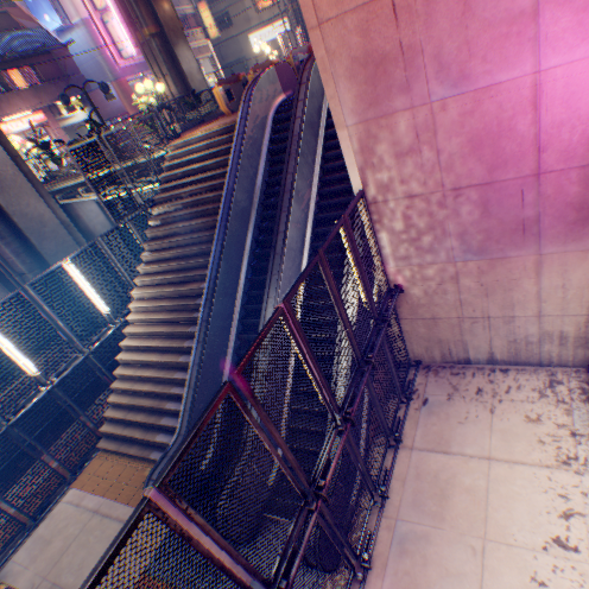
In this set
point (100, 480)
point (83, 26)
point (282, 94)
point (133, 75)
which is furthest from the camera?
point (133, 75)

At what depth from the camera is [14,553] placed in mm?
9667

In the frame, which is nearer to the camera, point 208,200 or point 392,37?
point 392,37

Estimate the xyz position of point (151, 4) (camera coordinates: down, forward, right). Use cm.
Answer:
(-1637, 2353, -797)

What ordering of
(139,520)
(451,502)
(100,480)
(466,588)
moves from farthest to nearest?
(100,480) → (451,502) → (466,588) → (139,520)

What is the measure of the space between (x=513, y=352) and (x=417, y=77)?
238 inches

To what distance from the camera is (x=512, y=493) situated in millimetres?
6289

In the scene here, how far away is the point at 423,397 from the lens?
28.7 ft

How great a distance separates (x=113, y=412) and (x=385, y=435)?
27.3 ft

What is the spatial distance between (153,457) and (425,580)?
735 cm

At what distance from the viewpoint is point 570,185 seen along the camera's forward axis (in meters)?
5.94

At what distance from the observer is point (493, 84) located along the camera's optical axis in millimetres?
5656

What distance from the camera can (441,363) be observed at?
9.38 metres

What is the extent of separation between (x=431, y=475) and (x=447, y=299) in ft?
12.1

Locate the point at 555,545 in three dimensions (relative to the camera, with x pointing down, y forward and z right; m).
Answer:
(3.99, 5.44, 4.13)

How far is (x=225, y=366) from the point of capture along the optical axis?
10012mm

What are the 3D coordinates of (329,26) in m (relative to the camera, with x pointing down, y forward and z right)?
(-4.15, 6.19, 0.58)

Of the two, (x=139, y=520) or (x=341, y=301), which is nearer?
(x=139, y=520)

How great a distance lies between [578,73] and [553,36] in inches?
24.0

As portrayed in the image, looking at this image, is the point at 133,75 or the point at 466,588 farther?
the point at 133,75

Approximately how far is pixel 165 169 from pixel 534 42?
477 inches

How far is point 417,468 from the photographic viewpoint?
290 inches

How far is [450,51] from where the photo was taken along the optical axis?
567 centimetres
